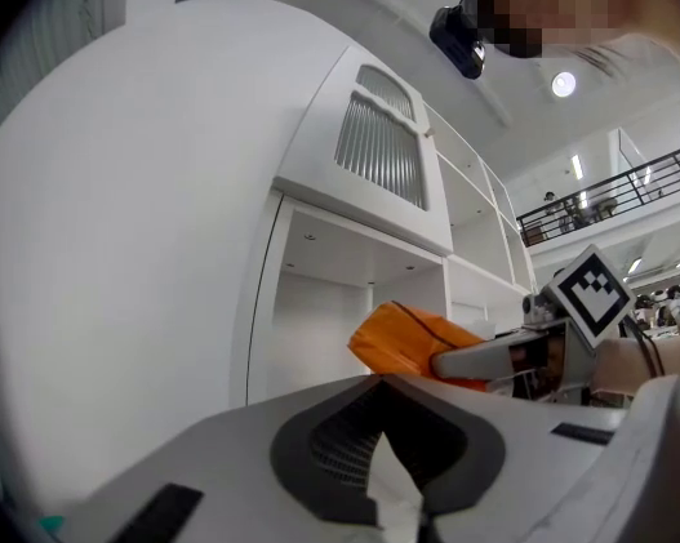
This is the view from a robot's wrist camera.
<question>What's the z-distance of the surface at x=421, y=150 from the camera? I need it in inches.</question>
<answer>14.1 in</answer>
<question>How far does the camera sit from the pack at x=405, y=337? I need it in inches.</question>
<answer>6.5 in</answer>
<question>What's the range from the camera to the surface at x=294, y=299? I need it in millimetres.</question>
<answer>408 mm</answer>
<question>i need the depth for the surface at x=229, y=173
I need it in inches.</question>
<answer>15.0 in</answer>
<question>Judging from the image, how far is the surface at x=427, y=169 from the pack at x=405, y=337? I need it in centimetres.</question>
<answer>34.5 cm</answer>
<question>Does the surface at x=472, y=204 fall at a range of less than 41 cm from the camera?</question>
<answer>No</answer>
